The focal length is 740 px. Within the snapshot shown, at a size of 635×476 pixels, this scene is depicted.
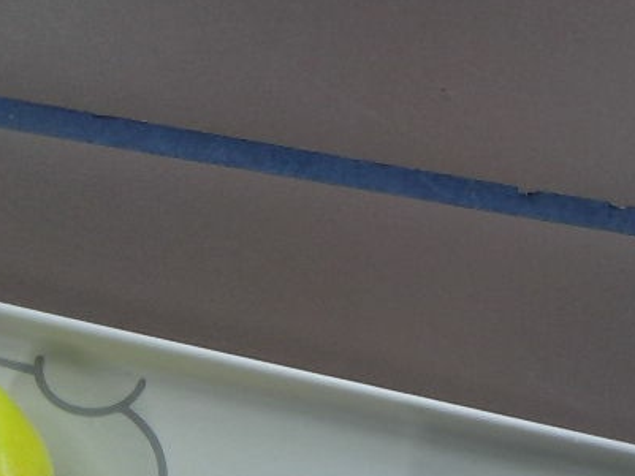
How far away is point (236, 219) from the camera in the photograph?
22.9cm

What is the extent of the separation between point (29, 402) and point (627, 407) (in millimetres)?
174

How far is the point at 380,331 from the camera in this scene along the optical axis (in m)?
0.221

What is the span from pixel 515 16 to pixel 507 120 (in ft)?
0.127

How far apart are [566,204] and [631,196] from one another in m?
0.022

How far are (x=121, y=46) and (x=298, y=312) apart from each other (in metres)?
0.103

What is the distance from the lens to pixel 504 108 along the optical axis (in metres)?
0.239

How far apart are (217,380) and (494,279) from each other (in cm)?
8.9

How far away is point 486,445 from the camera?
211mm

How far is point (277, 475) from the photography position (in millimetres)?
210

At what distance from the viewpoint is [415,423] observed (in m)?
0.212

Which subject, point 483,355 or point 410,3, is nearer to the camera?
point 483,355

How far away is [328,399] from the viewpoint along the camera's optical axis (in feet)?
0.698

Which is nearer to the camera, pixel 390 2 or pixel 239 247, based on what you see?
pixel 239 247

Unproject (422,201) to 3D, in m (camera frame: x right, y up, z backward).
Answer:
(0.033, 0.012, -0.231)

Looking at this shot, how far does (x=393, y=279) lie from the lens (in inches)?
8.85

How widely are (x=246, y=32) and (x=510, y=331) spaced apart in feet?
0.421

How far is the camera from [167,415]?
0.700 feet

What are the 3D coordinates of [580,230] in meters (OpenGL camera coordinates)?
(0.084, 0.003, -0.229)

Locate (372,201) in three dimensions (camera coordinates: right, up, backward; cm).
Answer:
(1.7, 1.1, -23.1)

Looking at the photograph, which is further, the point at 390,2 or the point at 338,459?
the point at 390,2
